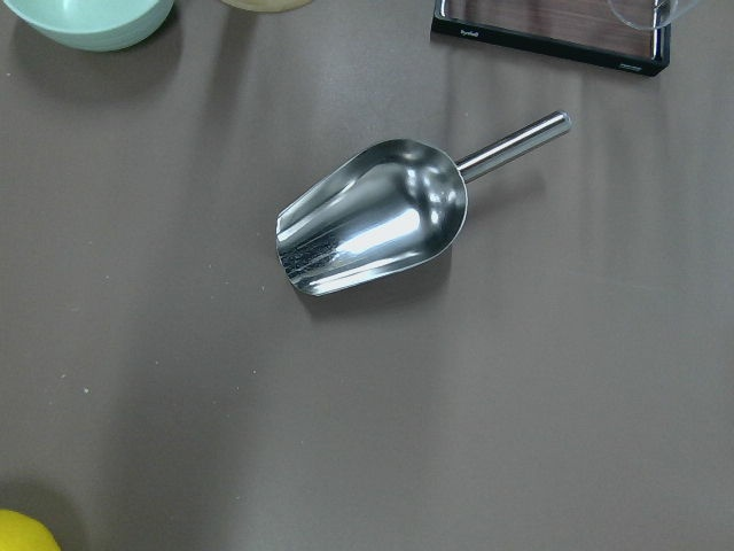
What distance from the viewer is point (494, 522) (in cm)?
38.1

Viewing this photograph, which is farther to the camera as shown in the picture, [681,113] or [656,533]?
[681,113]

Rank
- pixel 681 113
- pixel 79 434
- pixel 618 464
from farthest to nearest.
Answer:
pixel 681 113 → pixel 618 464 → pixel 79 434

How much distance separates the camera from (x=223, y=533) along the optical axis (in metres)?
0.36

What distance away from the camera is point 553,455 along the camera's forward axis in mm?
394

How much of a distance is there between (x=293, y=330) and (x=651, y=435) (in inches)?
11.21

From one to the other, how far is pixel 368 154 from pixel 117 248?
0.662 ft

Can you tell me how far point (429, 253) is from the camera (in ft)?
1.27

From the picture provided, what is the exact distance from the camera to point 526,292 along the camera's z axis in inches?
16.54

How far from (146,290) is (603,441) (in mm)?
361

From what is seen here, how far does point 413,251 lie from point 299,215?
3.50 inches

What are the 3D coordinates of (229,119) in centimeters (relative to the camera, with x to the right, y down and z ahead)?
(-11.2, -12.5, 43.0)

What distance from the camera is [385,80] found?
0.45m

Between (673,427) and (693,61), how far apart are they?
327 mm

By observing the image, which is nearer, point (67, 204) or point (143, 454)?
point (143, 454)

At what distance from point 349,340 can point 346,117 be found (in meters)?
0.18

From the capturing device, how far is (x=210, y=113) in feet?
1.41

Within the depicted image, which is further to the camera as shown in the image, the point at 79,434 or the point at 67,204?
the point at 67,204

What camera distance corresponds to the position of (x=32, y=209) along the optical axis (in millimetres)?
400

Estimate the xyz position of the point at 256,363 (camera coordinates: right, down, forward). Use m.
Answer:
(-0.082, 0.066, 0.390)

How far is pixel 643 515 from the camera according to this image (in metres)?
0.39

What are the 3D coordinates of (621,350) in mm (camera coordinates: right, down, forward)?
(198, 60, 416)

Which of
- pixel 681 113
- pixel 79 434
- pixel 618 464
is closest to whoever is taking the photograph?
pixel 79 434
